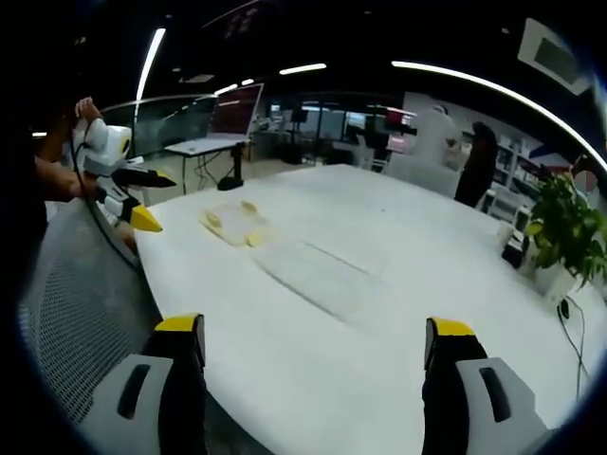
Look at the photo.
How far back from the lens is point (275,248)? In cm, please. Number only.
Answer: 35
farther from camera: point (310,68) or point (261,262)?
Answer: point (310,68)
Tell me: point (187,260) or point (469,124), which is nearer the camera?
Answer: point (187,260)
